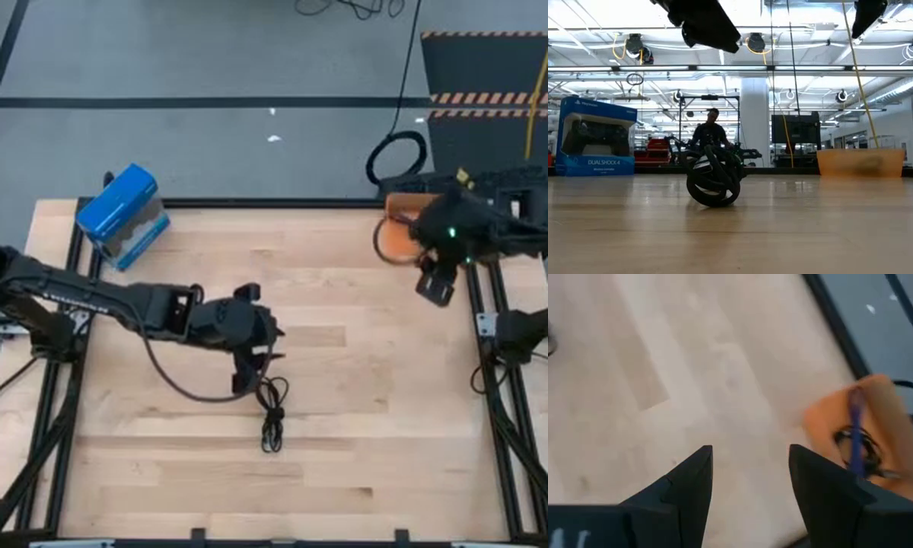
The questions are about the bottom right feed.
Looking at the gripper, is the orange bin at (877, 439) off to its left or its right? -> Right
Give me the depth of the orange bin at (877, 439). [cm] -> 40.3 cm
